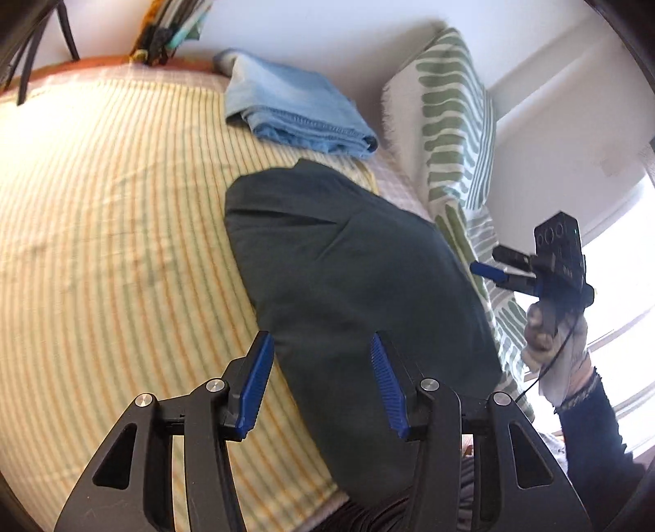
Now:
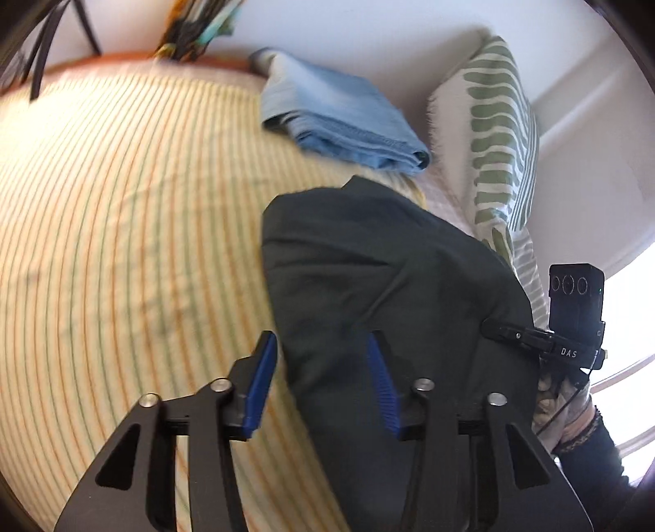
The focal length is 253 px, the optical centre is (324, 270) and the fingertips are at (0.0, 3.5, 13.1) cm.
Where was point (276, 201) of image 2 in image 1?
[239, 181]
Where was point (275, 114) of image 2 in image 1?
[237, 110]
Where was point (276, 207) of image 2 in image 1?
[238, 185]
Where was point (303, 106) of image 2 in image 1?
[261, 101]
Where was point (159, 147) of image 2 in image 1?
[141, 140]
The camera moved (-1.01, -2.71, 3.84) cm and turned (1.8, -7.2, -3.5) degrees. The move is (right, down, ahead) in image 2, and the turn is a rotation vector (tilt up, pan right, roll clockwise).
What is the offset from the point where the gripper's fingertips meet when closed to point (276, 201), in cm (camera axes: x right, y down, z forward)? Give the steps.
Same point in image 1: (239, 181)
Lens distortion: too large to triangulate
Depth ≈ 16.6 cm
Right of the camera ≈ -3.2 cm
Down from the camera ≈ -4.7 cm
From the fingertips = (right, down, depth) - fingertips = (-3.2, -4.7, 16.6) - (0.0, 3.5, 13.1) = (-3.2, -8.2, 3.5) cm
Between the fingers? no
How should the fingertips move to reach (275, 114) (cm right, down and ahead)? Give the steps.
Same point in image 1: (237, 110)
Lens distortion: too large to triangulate
Depth ≈ 21.4 cm
Right of the camera ≈ -4.9 cm
Down from the camera ≈ -15.6 cm
From the fingertips = (right, down, depth) - fingertips = (-4.9, -15.6, 21.4) - (0.0, 3.5, 13.1) = (-4.9, -19.1, 8.3) cm
Between the fingers? no
